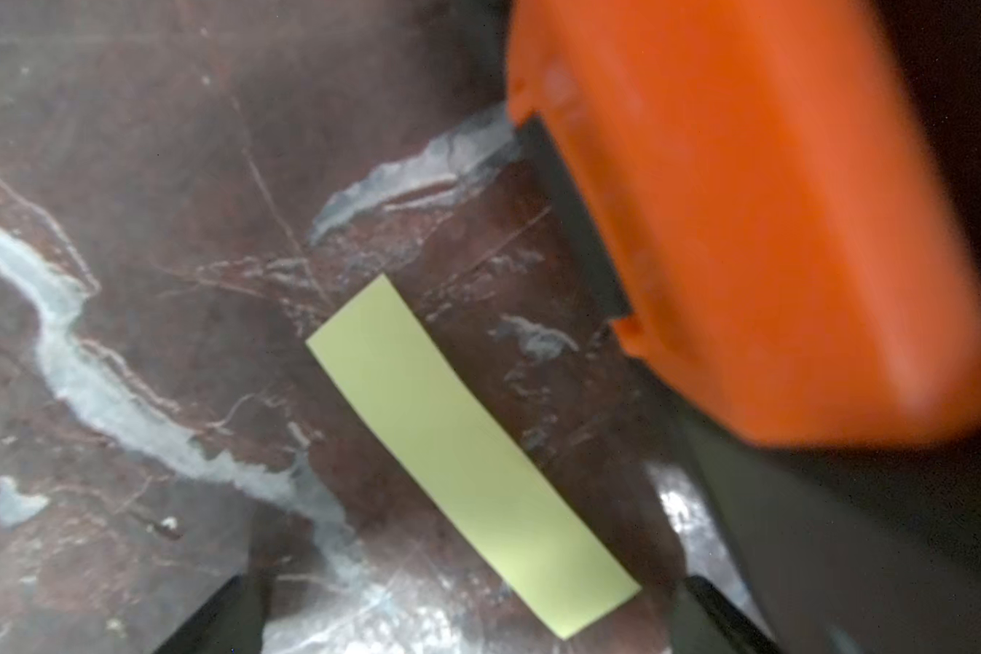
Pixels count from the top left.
check: width of the pale green sticky note at pixel (385, 365) < 0.008 m? (Y/N) N.
Give the depth of the pale green sticky note at pixel (385, 365) relative to the camera. A rough figure will do. Somewhere near 0.09 m.
